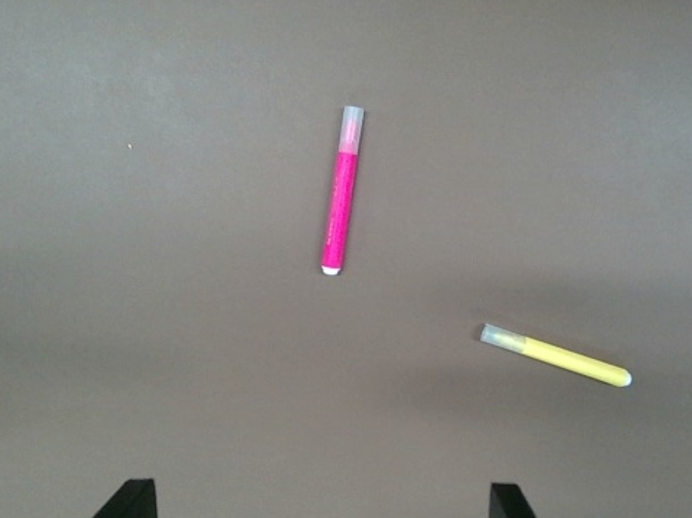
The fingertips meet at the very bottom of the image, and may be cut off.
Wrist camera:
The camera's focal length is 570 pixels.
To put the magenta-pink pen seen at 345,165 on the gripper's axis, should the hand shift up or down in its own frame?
up

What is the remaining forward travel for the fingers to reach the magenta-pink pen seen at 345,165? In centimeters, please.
30.2

